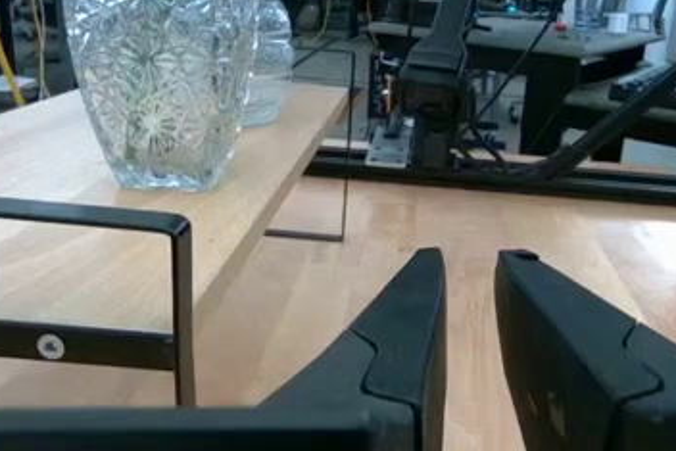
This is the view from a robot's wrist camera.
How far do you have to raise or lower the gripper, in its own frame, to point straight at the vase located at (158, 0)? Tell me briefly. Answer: The gripper should go 3.0 centimeters up.
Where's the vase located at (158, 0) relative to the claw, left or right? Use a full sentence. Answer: Horizontally, the vase located at (158, 0) is offset from the gripper to the left.
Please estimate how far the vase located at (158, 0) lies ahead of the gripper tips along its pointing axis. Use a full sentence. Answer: Along the gripper's pointing direction, the vase located at (158, 0) lies ahead of the fingertips by 15.3 centimeters.
